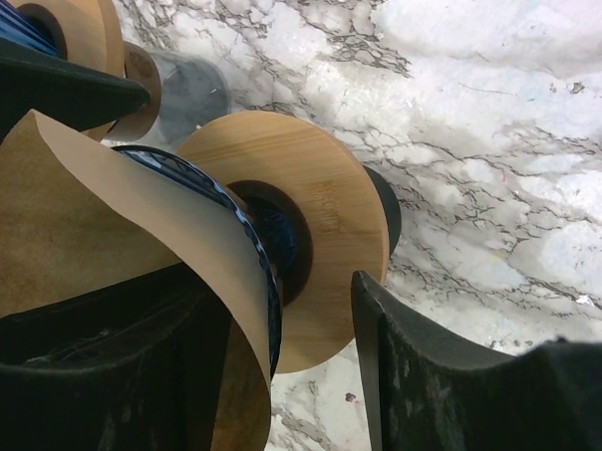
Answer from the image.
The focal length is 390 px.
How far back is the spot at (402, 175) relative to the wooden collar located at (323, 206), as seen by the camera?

12.5 centimeters

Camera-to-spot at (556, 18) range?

23.8 centimeters

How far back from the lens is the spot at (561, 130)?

24.3 centimeters

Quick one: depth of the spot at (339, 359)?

32.5 centimeters

